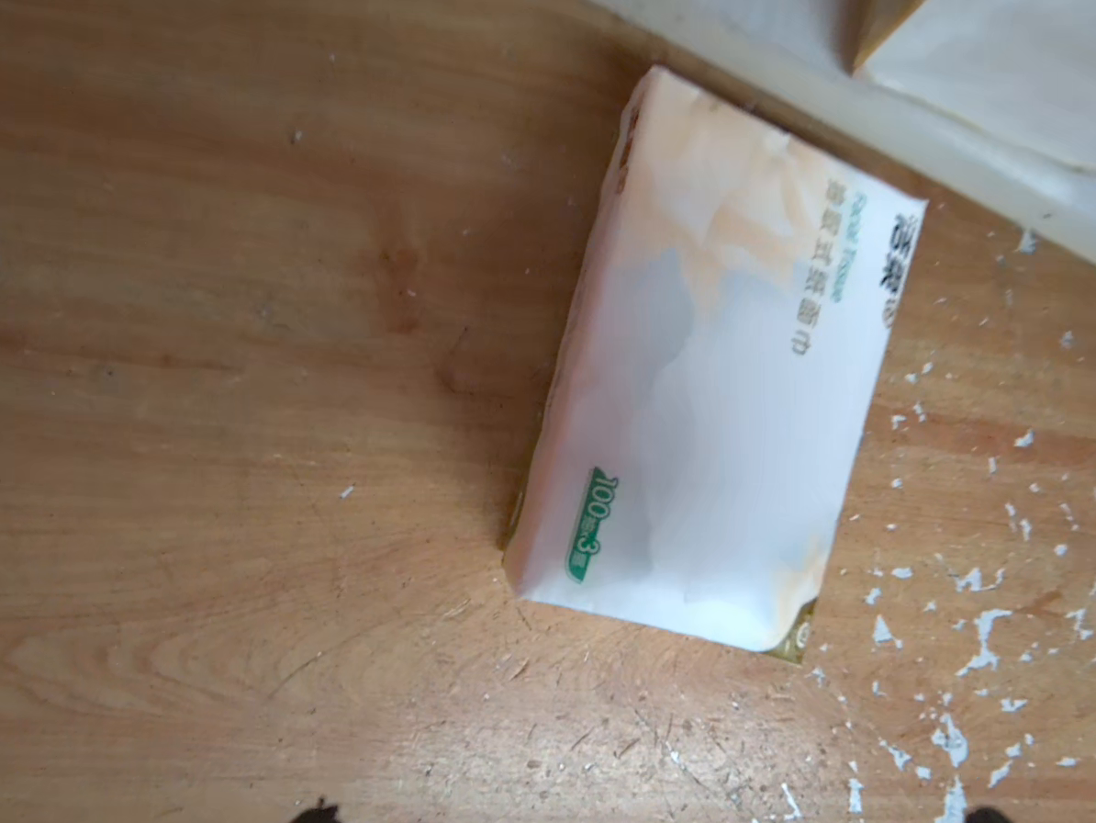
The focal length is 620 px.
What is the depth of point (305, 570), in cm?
18.9
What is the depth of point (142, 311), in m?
0.174
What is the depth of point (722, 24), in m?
0.151
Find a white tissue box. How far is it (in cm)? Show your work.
Position in the image: (751, 246)
Endpoints: (646, 624), (782, 132)
Span in the image = √((782 − 646)² + (624 − 132)²) = 510 px
True span ≈ 12.9 cm
Distance from the camera = focal length × true span ÷ span in the image = 620 × 12.9 ÷ 510 = 15.7 cm
